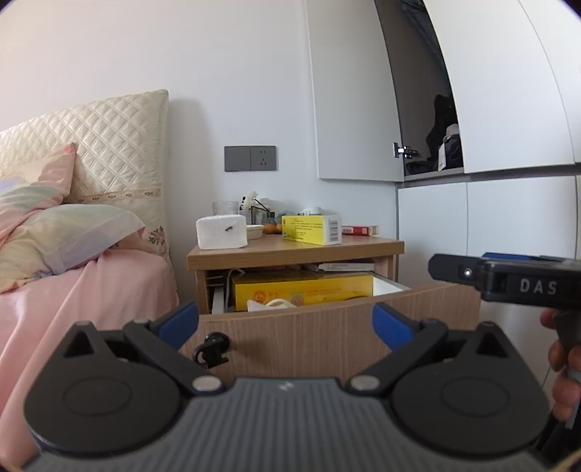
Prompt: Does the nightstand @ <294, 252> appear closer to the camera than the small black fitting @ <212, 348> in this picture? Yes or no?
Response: No.

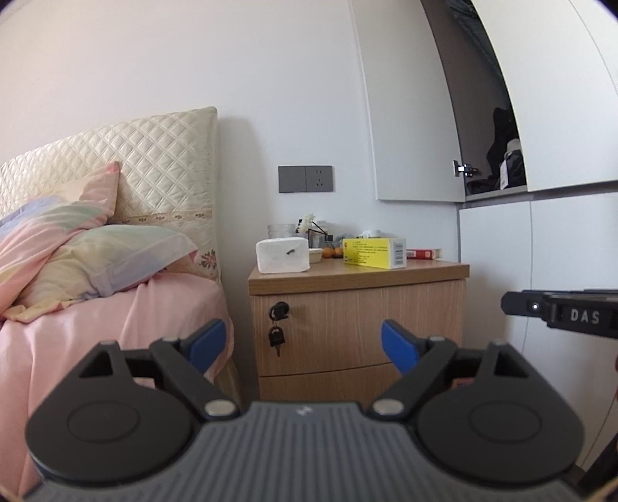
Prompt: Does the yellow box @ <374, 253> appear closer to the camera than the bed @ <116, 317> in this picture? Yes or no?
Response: No.

